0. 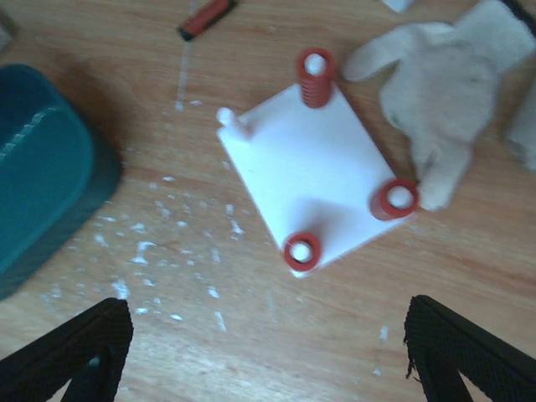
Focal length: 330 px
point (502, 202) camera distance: 28 centimetres
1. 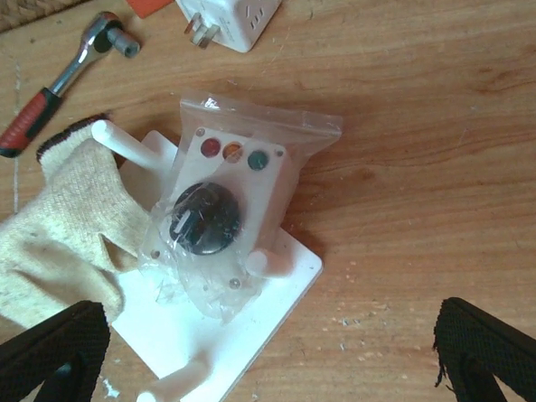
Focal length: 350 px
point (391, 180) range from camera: 23 centimetres
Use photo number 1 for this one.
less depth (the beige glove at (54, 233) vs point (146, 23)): the beige glove at (54, 233)
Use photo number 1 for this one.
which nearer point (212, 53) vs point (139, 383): point (139, 383)
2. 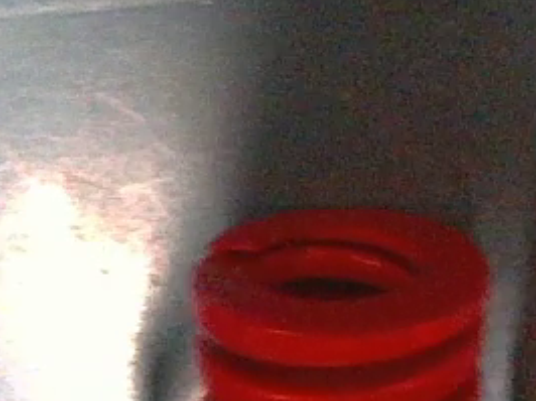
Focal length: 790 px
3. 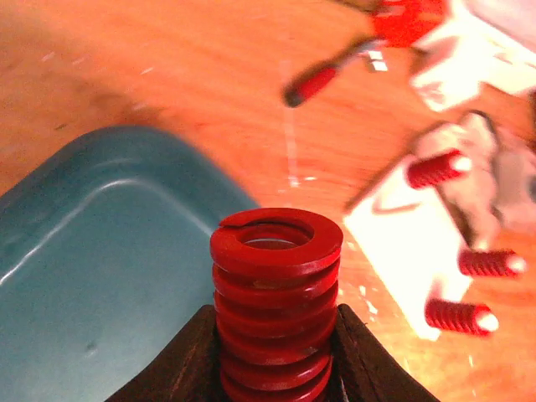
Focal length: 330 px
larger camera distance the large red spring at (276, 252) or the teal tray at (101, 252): the teal tray
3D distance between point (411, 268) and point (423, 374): 11 centimetres
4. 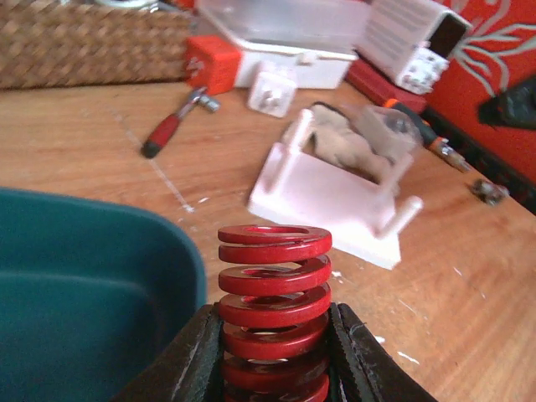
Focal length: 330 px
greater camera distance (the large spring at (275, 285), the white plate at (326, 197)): the white plate
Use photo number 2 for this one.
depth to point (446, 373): 8 centimetres
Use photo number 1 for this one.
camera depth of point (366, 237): 23 centimetres
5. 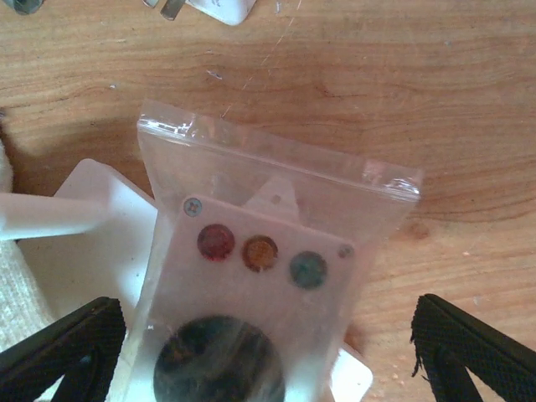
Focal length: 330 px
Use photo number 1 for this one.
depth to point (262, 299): 22 centimetres
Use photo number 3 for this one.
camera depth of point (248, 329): 7 centimetres
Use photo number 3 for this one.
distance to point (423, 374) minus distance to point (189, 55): 6 centimetres
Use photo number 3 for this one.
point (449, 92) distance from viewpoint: 38 centimetres
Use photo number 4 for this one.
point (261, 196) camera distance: 32 centimetres
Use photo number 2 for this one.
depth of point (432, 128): 9 centimetres
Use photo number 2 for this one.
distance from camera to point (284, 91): 9 centimetres
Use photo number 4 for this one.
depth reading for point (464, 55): 66 centimetres
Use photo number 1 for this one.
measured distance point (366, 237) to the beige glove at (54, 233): 19 centimetres
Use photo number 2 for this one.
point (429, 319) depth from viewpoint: 7 centimetres
